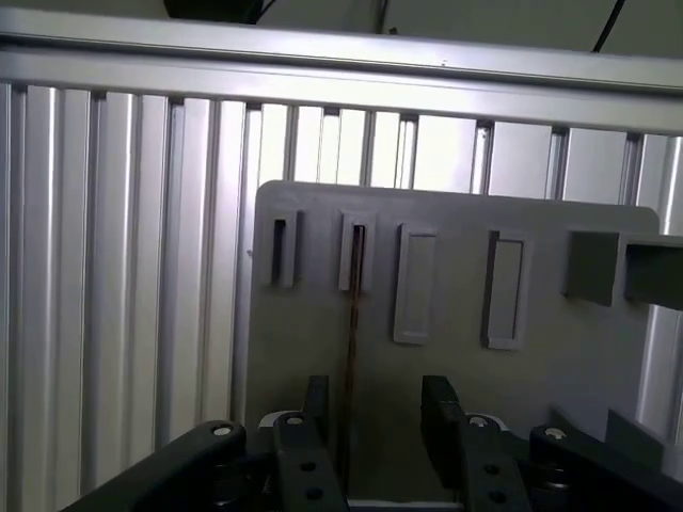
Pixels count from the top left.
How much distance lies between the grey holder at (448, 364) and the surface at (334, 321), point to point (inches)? 2.5 in
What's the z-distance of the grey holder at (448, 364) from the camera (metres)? 0.216 m
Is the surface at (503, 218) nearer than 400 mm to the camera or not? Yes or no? Yes
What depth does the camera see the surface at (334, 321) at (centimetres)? 21.3 cm
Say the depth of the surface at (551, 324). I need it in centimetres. 21.5 cm
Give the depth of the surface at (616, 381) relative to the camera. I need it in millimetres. 219 mm
